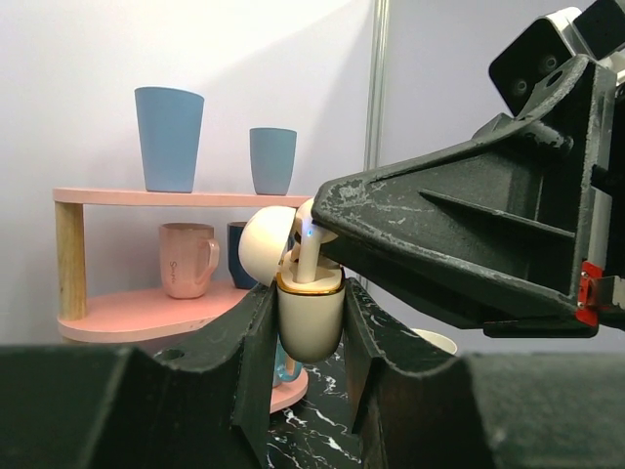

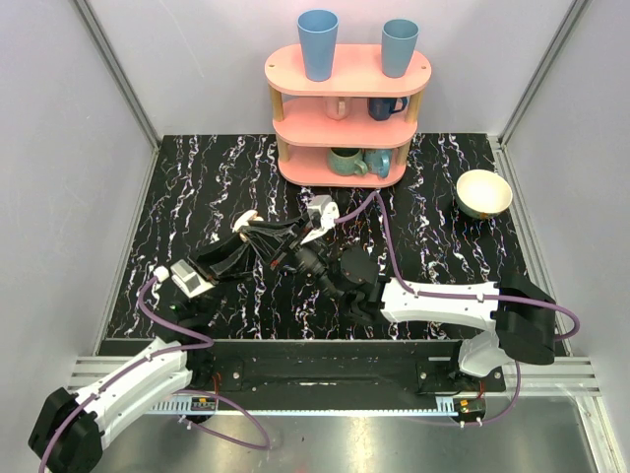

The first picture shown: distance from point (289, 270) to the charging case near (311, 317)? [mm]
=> 17
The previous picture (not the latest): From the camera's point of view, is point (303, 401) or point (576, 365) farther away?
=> point (303, 401)
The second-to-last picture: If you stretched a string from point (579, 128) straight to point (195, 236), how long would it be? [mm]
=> 507
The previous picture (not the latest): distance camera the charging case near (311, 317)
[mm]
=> 114
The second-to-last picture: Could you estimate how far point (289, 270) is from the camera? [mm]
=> 122
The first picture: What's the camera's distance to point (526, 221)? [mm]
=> 116
